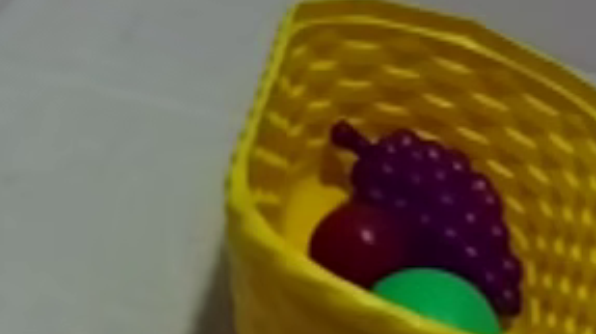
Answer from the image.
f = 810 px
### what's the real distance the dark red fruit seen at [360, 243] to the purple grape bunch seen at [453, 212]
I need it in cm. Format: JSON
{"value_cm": 5.4}

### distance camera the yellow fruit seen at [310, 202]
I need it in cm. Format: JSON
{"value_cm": 40.9}

